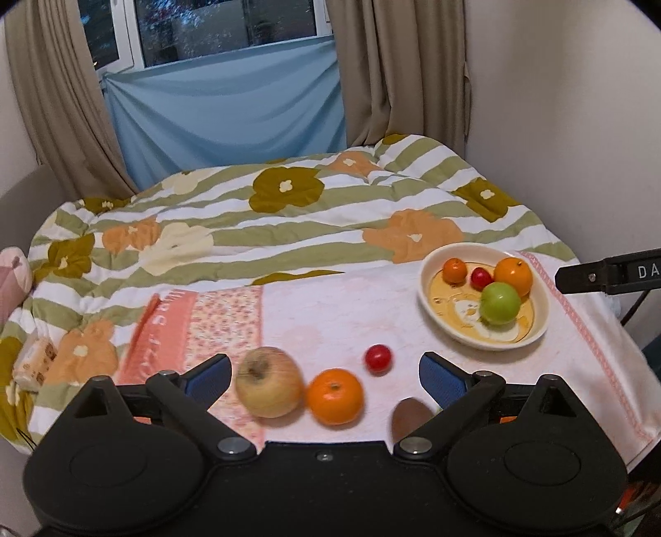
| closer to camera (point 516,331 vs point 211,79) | Point 516,331 |
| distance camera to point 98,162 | 1.111 m |
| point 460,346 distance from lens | 0.357 m |
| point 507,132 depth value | 1.052 m |
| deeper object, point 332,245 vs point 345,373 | Point 332,245 |
